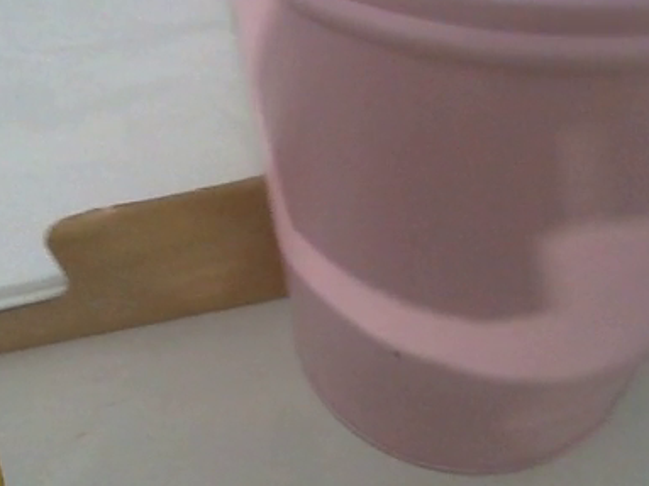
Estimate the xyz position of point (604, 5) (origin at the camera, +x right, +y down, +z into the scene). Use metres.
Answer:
(0.029, -0.025, 0.068)

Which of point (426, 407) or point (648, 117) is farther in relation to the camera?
point (426, 407)

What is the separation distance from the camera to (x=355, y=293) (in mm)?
135

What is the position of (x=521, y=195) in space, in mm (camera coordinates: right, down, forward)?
(28, -7, 94)

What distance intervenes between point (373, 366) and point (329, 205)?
0.050m

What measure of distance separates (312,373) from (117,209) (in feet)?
0.232

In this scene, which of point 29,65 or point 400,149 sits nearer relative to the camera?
point 400,149

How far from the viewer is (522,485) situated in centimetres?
17.8

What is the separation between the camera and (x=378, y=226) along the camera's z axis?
11.3 cm

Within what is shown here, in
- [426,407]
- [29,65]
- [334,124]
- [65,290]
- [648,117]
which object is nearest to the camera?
[648,117]

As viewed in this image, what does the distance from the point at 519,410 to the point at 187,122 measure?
13.4cm

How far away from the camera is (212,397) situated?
0.199m

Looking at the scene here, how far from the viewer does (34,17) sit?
0.250 metres

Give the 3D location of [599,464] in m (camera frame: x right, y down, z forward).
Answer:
(0.074, 0.060, 0.181)

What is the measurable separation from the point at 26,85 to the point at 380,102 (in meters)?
0.179

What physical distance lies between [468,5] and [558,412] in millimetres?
110

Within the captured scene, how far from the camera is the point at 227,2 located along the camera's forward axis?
25.2 cm

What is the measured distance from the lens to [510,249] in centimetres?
10.4

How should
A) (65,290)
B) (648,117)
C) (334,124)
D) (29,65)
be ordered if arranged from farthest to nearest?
(29,65)
(65,290)
(334,124)
(648,117)

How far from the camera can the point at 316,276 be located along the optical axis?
146mm

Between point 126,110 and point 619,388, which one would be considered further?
point 126,110

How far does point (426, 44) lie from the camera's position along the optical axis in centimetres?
7.9

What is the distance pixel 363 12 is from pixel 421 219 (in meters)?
0.036
